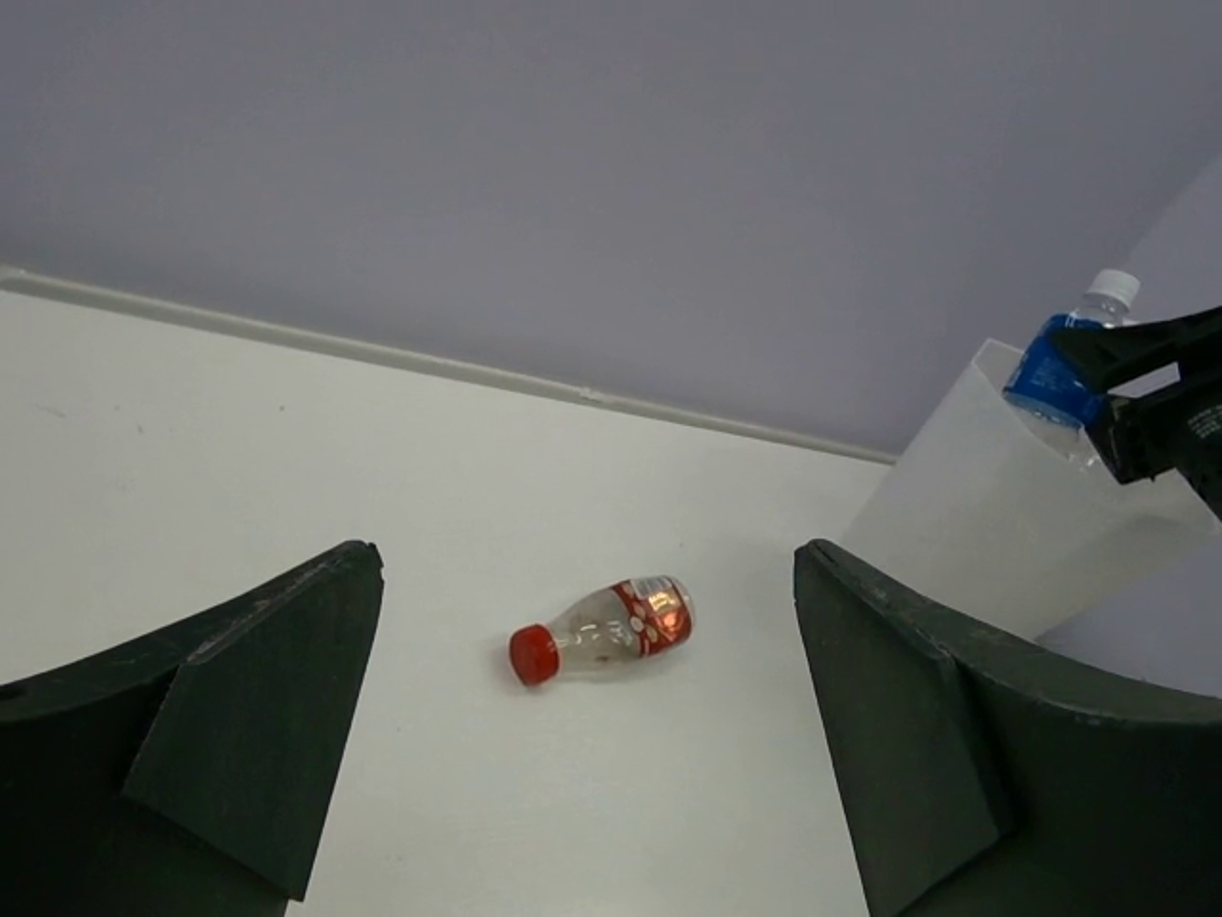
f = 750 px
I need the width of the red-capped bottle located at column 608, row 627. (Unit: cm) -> 5.3 centimetres wide.
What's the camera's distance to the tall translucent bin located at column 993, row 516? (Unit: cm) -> Around 54.1 centimetres.
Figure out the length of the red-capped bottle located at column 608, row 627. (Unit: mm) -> Probably 149 millimetres.
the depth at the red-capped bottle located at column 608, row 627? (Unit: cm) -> 54.8 centimetres from the camera.
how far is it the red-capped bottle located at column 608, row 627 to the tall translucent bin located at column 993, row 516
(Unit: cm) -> That's roughly 29.3 centimetres.
